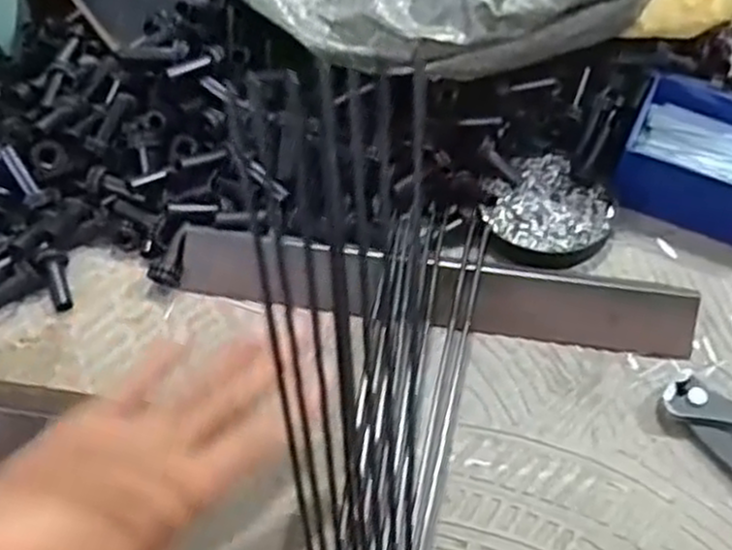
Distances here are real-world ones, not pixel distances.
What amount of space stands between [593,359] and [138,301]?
10.11 inches

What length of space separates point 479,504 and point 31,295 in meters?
0.276

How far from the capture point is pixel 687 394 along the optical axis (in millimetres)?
386

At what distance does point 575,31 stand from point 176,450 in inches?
12.54

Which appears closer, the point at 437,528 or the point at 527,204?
the point at 437,528

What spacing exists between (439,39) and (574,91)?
0.368 feet

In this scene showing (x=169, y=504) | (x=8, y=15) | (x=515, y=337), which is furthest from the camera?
(x=8, y=15)

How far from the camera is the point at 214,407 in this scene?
335 millimetres

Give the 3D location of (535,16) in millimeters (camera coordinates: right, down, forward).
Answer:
(94, -142, 426)

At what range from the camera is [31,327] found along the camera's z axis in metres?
0.444

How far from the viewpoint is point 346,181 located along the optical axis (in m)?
0.466

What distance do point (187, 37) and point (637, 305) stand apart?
30.9 centimetres

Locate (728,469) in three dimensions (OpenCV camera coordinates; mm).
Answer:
(179, 96, 372)

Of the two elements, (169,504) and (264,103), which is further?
(264,103)

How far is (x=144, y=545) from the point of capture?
0.980 feet

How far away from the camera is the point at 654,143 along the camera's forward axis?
0.487 meters

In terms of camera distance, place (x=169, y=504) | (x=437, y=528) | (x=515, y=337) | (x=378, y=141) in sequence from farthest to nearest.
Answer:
(x=378, y=141) > (x=515, y=337) > (x=437, y=528) > (x=169, y=504)

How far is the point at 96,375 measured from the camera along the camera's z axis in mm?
425

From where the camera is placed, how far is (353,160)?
46.7 cm

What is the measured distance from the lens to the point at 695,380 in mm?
394

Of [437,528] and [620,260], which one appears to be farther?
[620,260]

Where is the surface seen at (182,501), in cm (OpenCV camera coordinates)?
(-7.0, 8.8, 30.6)

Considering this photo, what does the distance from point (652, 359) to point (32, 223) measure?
0.361m
